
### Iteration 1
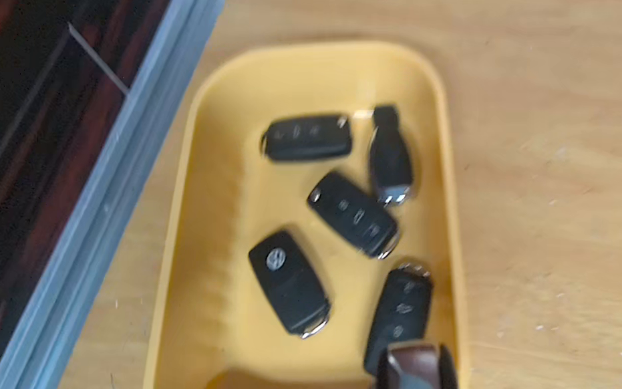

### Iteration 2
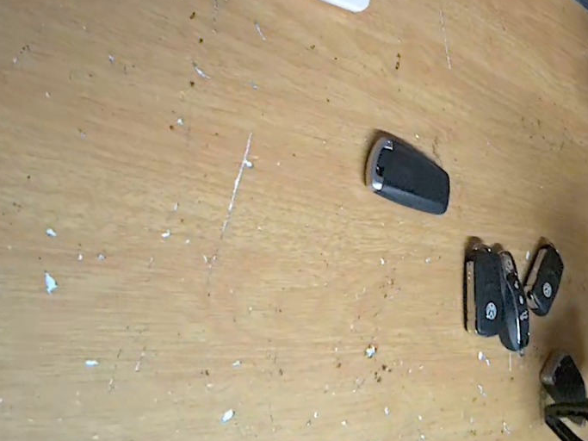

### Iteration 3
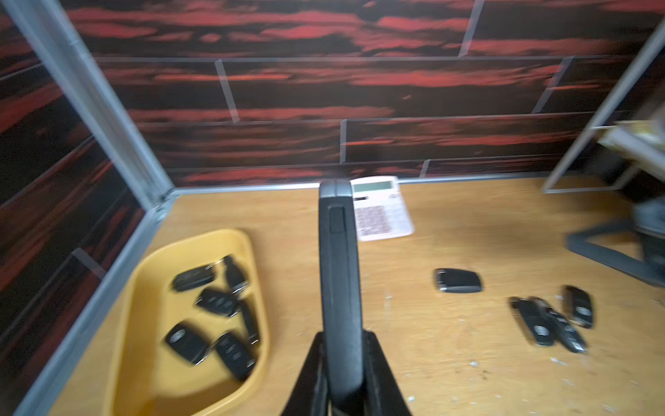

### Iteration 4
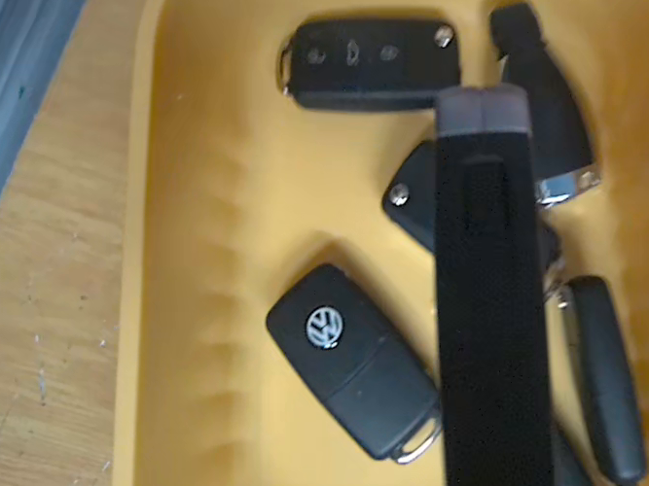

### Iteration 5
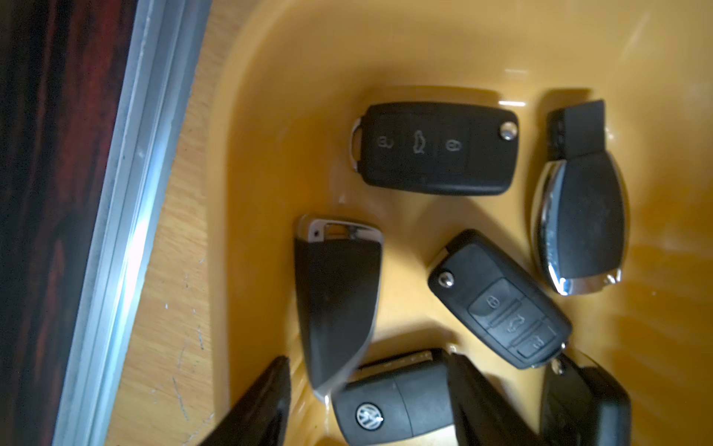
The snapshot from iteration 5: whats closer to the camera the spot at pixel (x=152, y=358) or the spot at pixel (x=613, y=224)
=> The spot at pixel (x=613, y=224).
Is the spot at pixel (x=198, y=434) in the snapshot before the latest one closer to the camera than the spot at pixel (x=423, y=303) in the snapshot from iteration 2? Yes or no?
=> Yes.
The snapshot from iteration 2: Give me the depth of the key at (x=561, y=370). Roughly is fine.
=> 20 inches.
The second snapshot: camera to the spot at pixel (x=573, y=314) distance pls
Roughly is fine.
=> 22 inches.
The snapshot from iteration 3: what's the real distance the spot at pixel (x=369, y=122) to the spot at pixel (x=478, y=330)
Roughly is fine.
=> 17 inches.
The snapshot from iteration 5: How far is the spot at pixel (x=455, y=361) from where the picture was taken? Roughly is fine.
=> 4 inches.
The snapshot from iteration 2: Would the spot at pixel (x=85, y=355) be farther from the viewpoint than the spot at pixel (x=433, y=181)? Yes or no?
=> No.
